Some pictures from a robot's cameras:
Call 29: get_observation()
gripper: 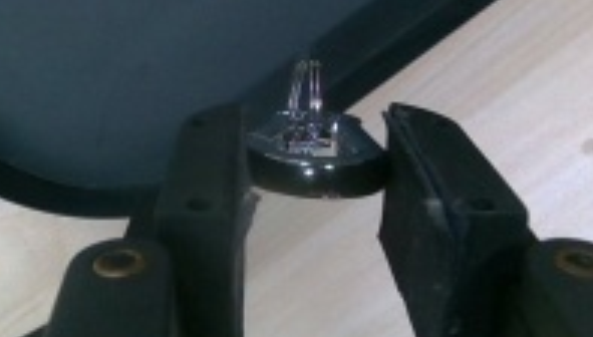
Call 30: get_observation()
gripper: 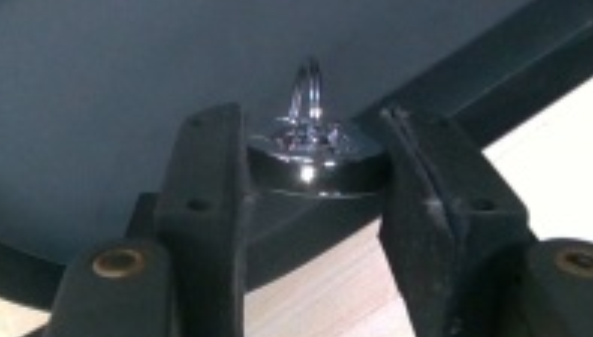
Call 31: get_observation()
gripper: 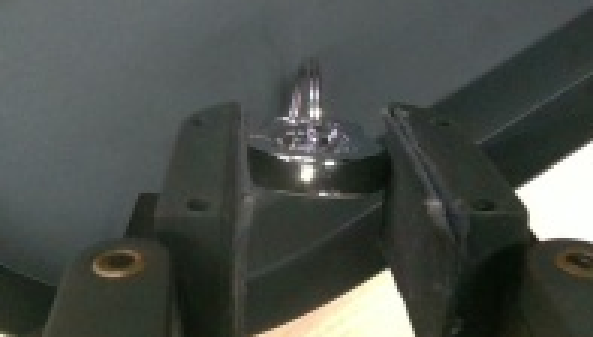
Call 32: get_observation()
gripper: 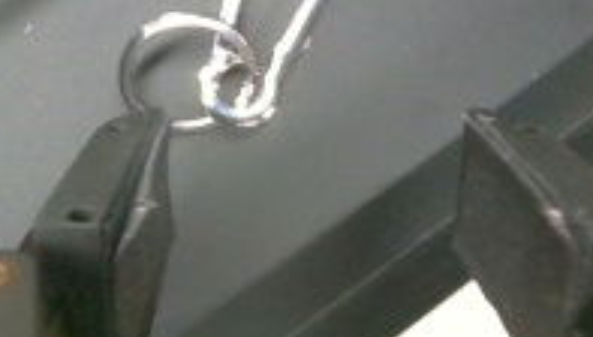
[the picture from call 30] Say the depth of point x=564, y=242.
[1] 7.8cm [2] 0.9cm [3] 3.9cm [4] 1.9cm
1
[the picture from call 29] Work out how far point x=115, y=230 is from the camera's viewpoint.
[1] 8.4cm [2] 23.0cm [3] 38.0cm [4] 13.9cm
2
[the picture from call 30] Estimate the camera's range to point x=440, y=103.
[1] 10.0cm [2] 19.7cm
2
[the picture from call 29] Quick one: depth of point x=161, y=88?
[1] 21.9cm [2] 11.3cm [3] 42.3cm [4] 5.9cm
1
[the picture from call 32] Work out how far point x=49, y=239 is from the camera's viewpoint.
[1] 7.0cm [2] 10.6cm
1
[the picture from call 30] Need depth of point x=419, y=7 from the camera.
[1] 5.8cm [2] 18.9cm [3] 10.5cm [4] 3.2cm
2
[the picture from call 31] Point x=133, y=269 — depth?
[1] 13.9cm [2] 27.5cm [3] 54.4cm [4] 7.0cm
4
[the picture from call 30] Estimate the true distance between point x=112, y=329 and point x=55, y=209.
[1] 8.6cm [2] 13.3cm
2
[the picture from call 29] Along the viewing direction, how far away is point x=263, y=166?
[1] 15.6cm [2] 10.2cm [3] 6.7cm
2
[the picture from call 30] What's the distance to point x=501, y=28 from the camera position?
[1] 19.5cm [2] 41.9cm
1
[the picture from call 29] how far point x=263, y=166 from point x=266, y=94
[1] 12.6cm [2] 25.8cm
1
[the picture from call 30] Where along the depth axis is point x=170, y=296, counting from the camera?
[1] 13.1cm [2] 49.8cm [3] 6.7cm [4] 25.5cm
3
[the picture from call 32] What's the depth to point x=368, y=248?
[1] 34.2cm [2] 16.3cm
2
